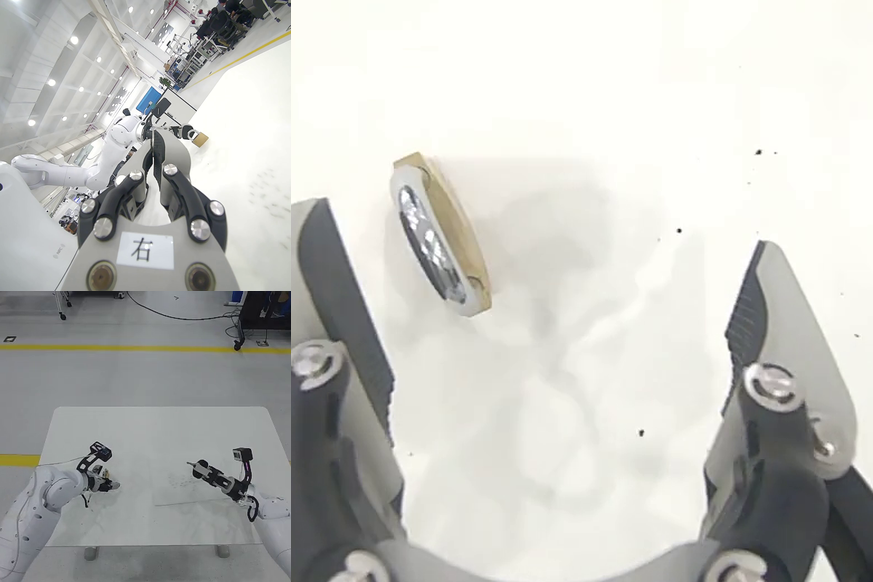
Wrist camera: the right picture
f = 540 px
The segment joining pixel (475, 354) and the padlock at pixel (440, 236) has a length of 7.2cm.
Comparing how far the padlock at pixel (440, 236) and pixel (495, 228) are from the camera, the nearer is the padlock at pixel (440, 236).
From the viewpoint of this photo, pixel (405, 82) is 15.9cm away.
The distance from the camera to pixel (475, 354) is 18.1cm.
